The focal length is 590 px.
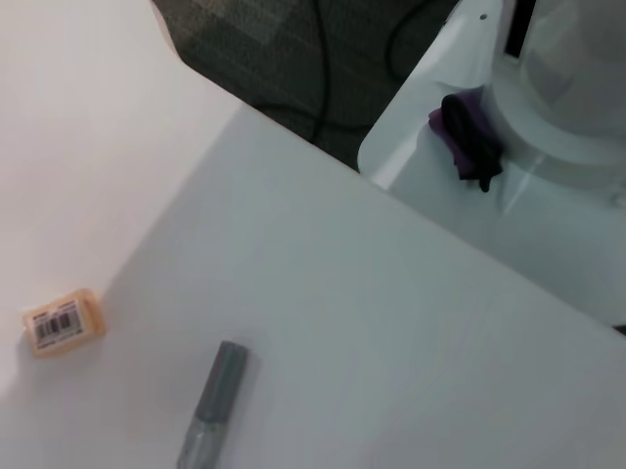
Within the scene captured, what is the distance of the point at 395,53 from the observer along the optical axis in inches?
48.18

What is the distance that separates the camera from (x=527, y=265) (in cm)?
74.5

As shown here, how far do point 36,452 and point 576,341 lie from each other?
0.800 ft

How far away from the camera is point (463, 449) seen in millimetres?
242

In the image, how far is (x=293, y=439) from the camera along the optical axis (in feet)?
0.841

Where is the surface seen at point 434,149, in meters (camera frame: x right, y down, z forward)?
(0.171, -0.118, 0.794)

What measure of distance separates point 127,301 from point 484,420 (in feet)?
0.550

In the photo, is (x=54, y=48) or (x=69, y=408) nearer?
(x=69, y=408)

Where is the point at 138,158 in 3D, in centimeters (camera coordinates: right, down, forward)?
(-8.3, -3.9, 29.5)

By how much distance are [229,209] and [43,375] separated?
11.9 centimetres

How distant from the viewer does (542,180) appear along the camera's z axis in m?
0.763

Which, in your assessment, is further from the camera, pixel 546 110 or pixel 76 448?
pixel 546 110

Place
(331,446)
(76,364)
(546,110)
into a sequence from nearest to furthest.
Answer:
(331,446) < (76,364) < (546,110)

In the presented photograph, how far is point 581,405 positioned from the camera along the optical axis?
0.772 feet

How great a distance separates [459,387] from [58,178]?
8.51 inches

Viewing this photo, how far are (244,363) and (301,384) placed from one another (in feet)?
0.088

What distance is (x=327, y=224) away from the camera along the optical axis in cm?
27.0

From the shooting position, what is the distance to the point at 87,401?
0.916ft

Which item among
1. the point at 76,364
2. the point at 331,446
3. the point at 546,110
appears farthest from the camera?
the point at 546,110

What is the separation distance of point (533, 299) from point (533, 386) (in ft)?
0.114

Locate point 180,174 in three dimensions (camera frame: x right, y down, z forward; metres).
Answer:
(-0.061, -0.031, 0.289)

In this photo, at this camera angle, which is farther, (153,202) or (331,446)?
(153,202)

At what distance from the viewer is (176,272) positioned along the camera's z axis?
0.281 m
